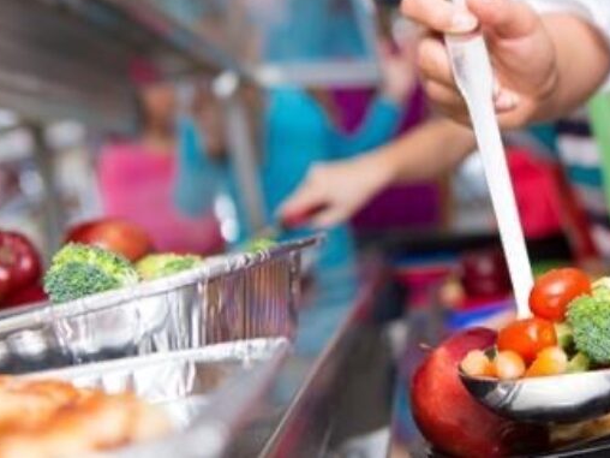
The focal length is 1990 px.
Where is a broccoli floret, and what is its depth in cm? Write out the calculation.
Pixel: (85, 273)
Opposite edges: (45, 278), (132, 267)
Size in pixels = sqrt((132 - 45)**2 + (278 - 267)**2) = 88 px
Actual size ~ 5.2 cm
Depth = focal length * actual size / size in pixels = 1990 * 5.2 / 88 = 117.6 cm
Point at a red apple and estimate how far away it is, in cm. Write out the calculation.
Pixel: (113, 237)
Opposite edges: (71, 229), (153, 245)
Size in pixels = sqrt((153 - 71)**2 + (245 - 229)**2) = 84 px
Actual size ~ 6.1 cm
Depth = focal length * actual size / size in pixels = 1990 * 6.1 / 84 = 144.5 cm
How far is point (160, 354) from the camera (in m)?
1.16
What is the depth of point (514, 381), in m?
1.09
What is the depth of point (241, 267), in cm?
122.2
